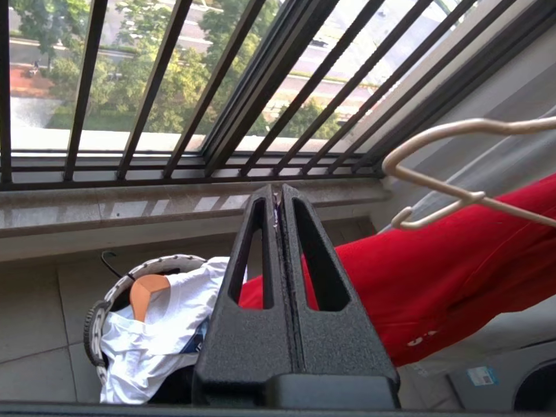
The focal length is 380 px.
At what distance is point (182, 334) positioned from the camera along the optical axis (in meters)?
0.654

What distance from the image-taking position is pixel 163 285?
698 millimetres

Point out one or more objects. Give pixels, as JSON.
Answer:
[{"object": "speckled stone window sill", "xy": [45, 212]}]

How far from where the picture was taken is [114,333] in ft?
2.114

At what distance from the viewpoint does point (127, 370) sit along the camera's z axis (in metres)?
0.599
